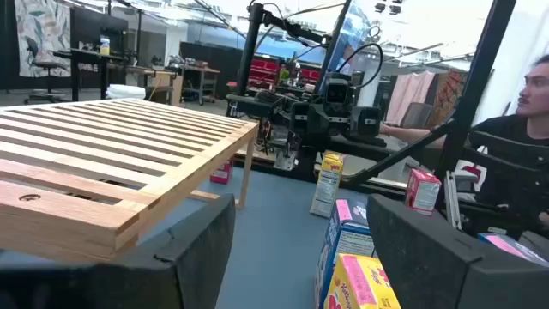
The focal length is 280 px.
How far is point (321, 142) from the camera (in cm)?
73.7
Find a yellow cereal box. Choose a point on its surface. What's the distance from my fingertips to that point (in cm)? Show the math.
Where the fingertips would meet: at (302, 205), depth ≈ 11.0 cm
Yellow cereal box: at (334, 159), depth ≈ 56.2 cm
Ahead = object depth - fingertip depth = 56.2 - 11.0 = 45.2 cm
Right of the fingertips ≈ 10.7 cm
Down from the fingertips ≈ -1.5 cm
Total distance = sqrt(ahead^2 + right^2 + down^2) = sqrt(45.2^2 + 10.7^2 + (-1.5)^2) = 46.5 cm
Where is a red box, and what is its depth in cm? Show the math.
Location: (424, 184)
Edges: (406, 187), (436, 196)
Apparent span = sqrt((436 - 406)^2 + (196 - 187)^2) = 31 px
Physical span ≈ 5.9 cm
Depth = focal length * physical span / apparent span = 280 * 5.9 / 31 = 53.3 cm
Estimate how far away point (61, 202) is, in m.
0.144
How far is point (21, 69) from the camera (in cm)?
351.7
